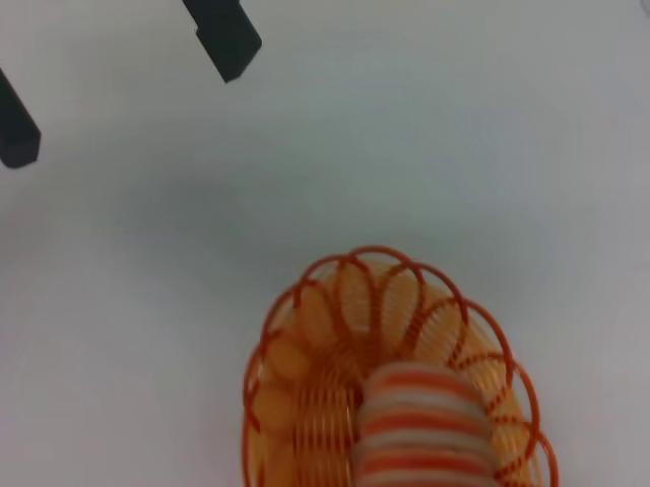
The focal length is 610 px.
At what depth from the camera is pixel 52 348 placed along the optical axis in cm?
30.0

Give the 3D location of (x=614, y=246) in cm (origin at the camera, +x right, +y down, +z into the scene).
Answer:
(16.4, 0.1, 36.0)

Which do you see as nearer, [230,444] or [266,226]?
[230,444]

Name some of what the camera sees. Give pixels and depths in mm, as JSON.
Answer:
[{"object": "basket", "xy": [306, 325], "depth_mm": 314}]

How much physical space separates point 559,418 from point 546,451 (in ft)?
0.062

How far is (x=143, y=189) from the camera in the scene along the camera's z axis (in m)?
0.341

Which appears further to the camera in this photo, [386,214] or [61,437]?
[386,214]

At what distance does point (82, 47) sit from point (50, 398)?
21.1 cm

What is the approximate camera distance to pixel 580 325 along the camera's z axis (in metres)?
0.337

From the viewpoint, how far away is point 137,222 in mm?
332

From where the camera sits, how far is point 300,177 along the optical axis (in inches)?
14.01

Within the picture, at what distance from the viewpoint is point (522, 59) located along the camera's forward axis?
1.351 ft

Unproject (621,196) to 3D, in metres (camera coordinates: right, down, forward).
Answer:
(0.175, -0.029, 0.375)

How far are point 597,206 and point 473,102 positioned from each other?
99 mm

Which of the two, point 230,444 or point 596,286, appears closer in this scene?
point 230,444

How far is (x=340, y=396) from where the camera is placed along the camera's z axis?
301mm

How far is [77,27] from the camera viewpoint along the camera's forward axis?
0.381 meters

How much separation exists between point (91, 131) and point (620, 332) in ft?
1.032
